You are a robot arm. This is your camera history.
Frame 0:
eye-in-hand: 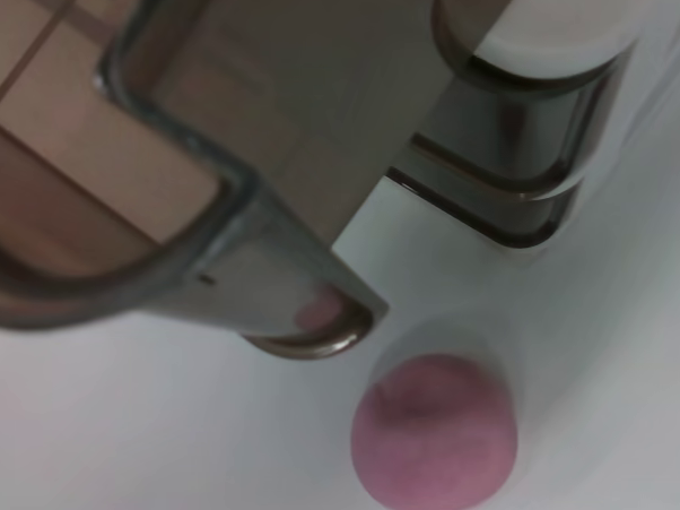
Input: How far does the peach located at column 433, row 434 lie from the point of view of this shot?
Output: 32 cm
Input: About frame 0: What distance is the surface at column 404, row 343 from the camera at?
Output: 34 cm
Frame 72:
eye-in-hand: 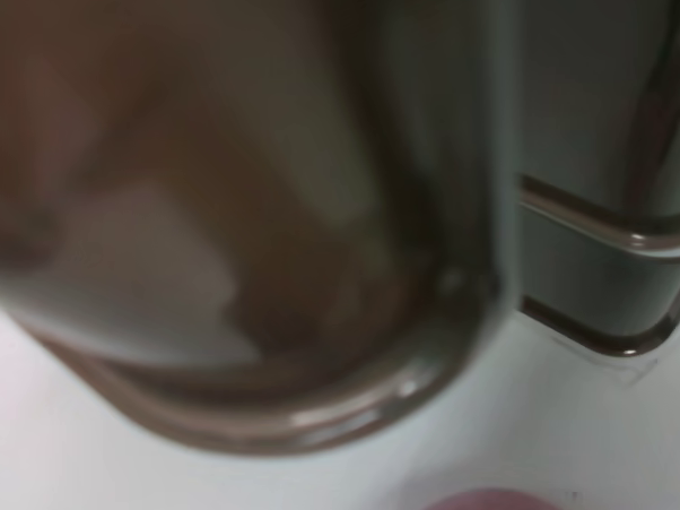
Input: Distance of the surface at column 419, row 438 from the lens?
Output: 25 cm
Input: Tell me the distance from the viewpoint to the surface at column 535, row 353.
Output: 25 cm
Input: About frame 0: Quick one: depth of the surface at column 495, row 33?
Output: 14 cm
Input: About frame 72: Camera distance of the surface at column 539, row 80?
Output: 12 cm
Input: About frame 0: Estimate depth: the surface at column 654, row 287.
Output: 32 cm
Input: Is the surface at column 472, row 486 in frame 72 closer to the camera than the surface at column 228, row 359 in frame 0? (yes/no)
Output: Yes
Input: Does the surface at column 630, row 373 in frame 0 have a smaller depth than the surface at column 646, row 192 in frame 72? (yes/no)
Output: No
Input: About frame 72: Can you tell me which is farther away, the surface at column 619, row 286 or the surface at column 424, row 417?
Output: The surface at column 424, row 417
